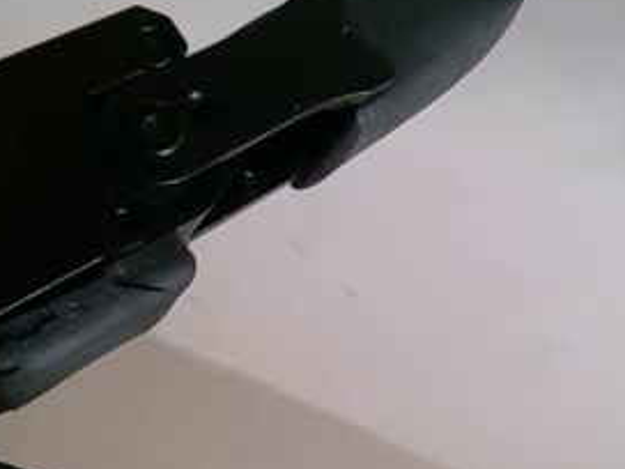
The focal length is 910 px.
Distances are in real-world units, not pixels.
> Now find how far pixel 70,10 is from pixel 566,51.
22.5 cm or so.
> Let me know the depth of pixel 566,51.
That's 35.4 cm.
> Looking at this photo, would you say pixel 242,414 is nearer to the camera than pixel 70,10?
No.
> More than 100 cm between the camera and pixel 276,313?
No.
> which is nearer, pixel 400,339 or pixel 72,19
Pixel 72,19, by the look of it.
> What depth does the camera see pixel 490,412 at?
It's roughly 62.4 cm from the lens.
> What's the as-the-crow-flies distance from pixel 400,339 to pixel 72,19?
They're about 28.2 cm apart.
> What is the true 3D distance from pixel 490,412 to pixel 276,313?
Around 16.3 cm, point to point.
